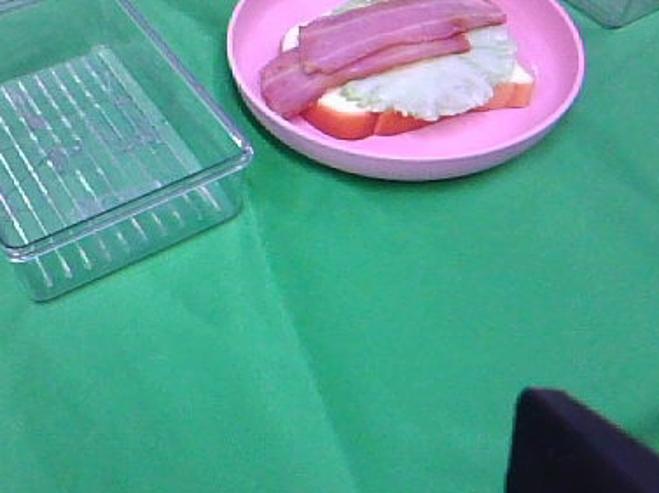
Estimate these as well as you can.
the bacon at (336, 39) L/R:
Right
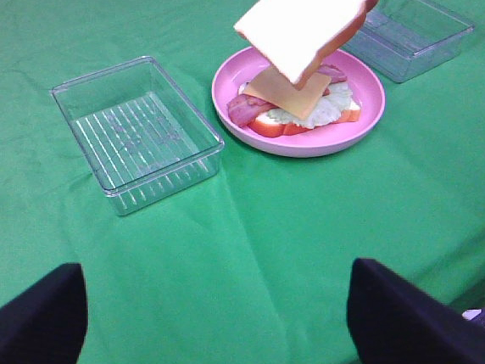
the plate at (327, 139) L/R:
Right
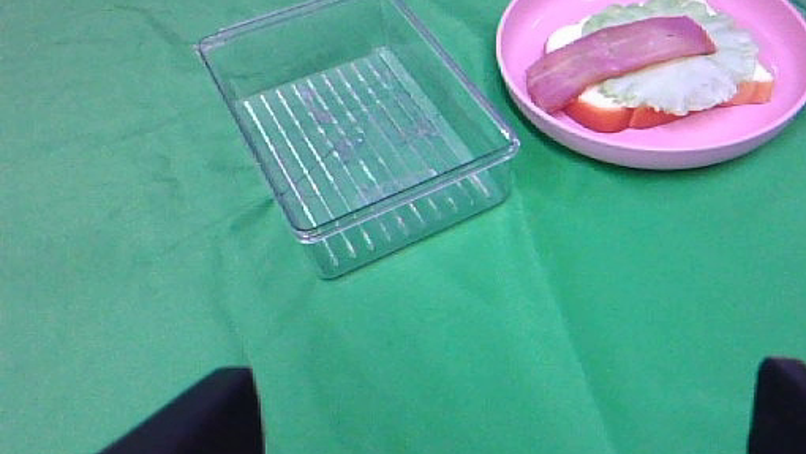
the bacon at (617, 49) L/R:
Right
